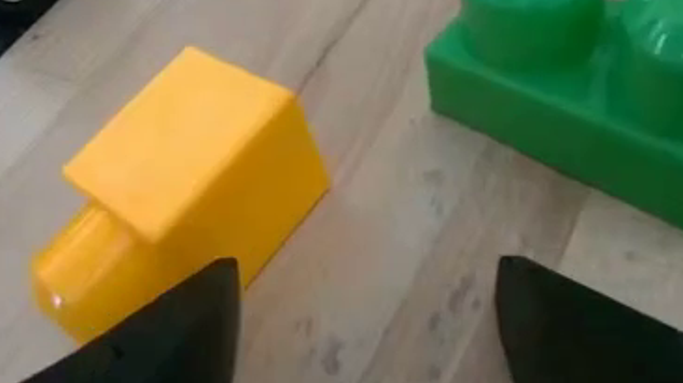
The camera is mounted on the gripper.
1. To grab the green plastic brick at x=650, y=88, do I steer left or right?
Going by the photo, right.
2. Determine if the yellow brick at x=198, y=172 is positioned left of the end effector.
Yep.
